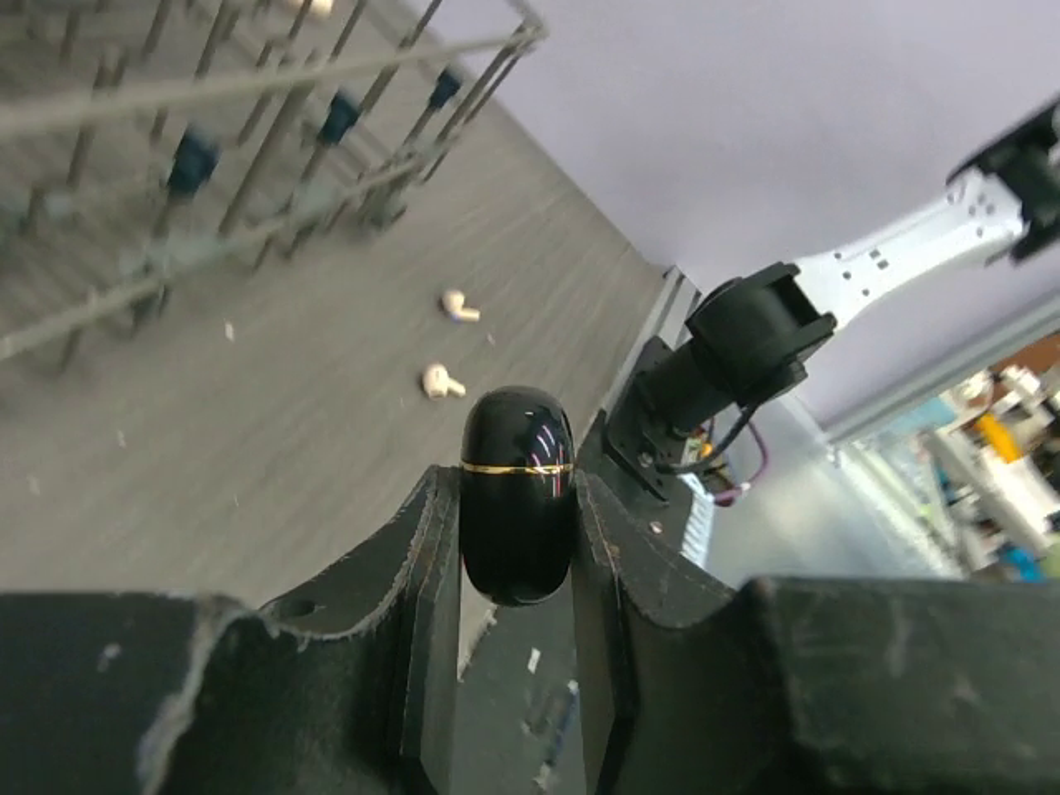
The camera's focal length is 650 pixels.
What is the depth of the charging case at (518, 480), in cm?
13.1
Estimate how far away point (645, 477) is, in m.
0.47
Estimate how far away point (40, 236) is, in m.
0.28
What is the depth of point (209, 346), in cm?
30.4
